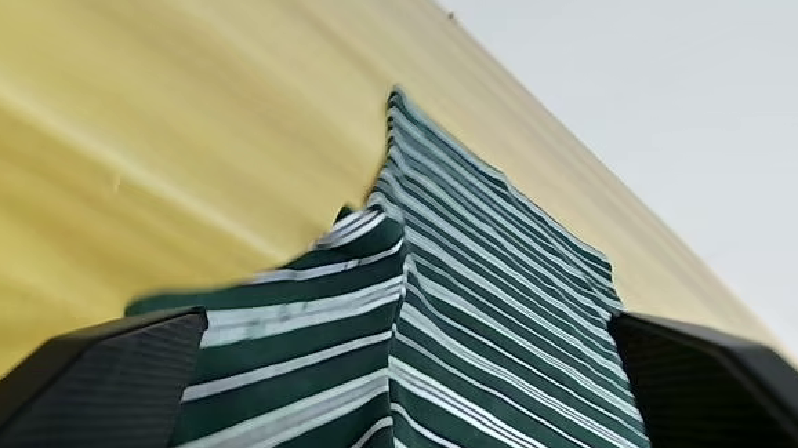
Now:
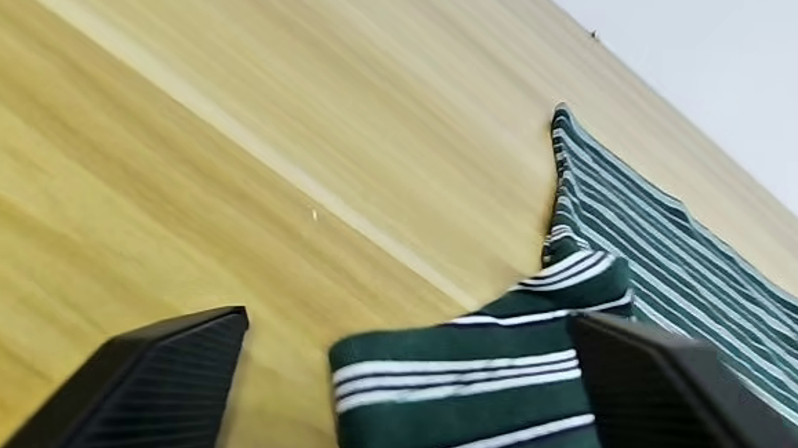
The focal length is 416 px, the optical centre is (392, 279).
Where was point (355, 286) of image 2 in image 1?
[157, 242]
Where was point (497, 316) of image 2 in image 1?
[296, 269]
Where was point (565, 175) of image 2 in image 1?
[391, 150]
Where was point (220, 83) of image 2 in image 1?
[17, 58]
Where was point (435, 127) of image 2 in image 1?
[262, 103]
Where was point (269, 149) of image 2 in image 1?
[70, 121]
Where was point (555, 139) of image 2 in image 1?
[389, 118]
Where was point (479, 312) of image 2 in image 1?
[282, 266]
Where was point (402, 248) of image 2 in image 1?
[211, 211]
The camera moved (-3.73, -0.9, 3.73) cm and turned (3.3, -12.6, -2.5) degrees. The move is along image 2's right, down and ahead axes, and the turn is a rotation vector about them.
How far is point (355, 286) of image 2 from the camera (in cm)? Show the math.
Same point in image 1: (157, 242)
Lens distortion: small
Without the rotation = (157, 242) rotated by (-3.3, 12.6, 2.5) degrees = (268, 261)
Disparity in x = 268 - 355 = -87 px
Pixels from centre = 268 - 392 = -124 px
Depth = (focal length · move right - pixels from centre · move ahead) / disparity = (416 · (-3.73) - (-124) · 3.73) / (-87) = (-1551.68 - (-462.52)) / (-87) = -1089.16 / (-87) = 12.5 cm
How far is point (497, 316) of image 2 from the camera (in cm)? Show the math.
Same point in image 1: (296, 269)
Lens distortion: small
Without the rotation = (296, 269) rotated by (-3.3, 12.6, 2.5) degrees = (389, 291)
Disparity in x = 389 - 497 = -108 px
Pixels from centre = 389 - 392 = -3 px
Depth = (focal length · move right - pixels from centre · move ahead) / disparity = (416 · (-3.73) - (-3) · 3.73) / (-108) = (-1551.68 - (-11.19)) / (-108) = -1540.49 / (-108) = 14.3 cm
